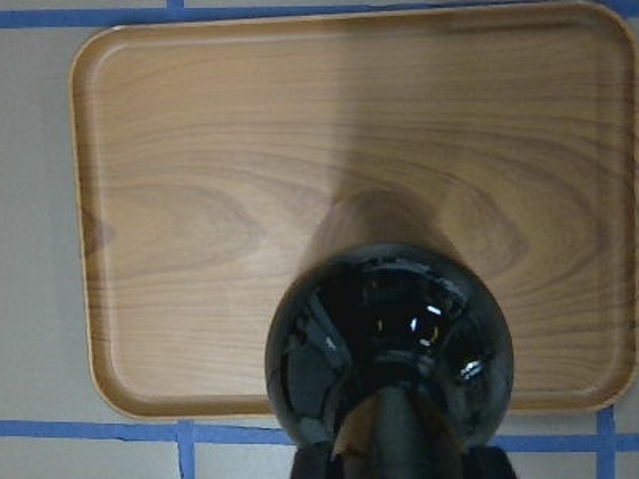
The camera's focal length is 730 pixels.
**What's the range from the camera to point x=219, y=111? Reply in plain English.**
Looking through the camera, point x=219, y=111 is about 0.415 metres away.

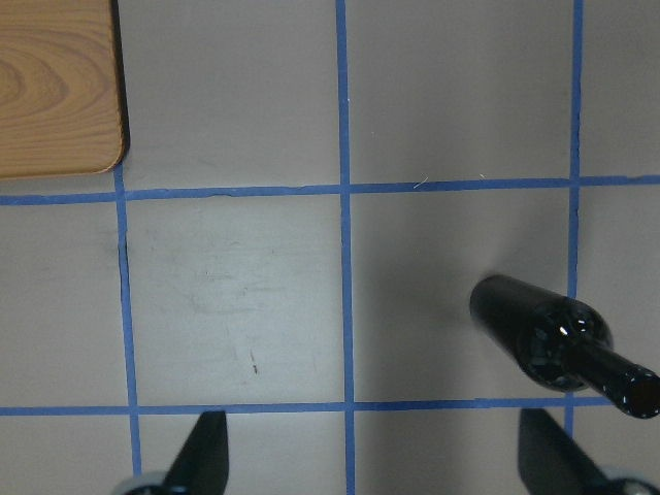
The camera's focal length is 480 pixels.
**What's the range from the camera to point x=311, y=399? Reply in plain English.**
Looking through the camera, point x=311, y=399 is about 0.529 metres away.

